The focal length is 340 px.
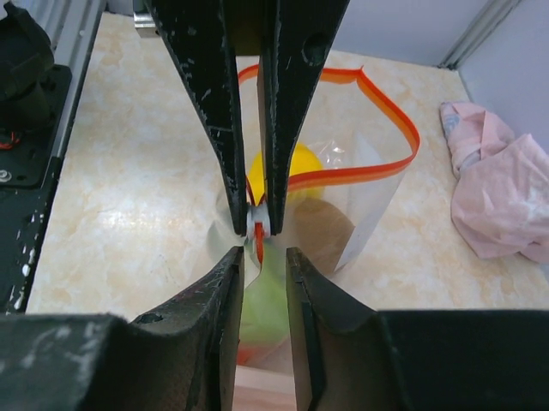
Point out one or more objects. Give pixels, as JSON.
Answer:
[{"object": "yellow fruit", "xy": [296, 167]}, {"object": "clear zip-top bag", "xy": [369, 214]}, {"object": "green apple", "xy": [266, 300]}, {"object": "red-orange zipper", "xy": [390, 116]}]

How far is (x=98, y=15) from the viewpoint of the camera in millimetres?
543

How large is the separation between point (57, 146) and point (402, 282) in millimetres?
485

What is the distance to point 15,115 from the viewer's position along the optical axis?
378mm

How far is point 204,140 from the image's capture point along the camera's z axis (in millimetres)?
481

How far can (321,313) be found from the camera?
76 mm

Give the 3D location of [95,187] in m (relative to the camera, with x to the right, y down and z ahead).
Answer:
(-0.221, -0.025, 0.412)

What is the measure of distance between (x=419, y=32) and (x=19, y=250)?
0.792 m

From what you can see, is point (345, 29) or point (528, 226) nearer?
point (528, 226)

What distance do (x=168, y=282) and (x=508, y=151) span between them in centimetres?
45.8

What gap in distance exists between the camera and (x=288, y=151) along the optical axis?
0.384 ft

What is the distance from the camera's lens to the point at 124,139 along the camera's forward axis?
45.2 cm

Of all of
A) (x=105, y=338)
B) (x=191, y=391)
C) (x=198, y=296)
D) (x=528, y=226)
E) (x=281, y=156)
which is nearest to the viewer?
(x=105, y=338)

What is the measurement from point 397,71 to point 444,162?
21.6cm

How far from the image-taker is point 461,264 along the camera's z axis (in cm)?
48.9

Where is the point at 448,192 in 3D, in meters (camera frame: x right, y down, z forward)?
(0.285, -0.026, 0.547)

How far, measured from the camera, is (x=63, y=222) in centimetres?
38.4

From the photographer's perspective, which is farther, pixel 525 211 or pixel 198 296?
pixel 525 211
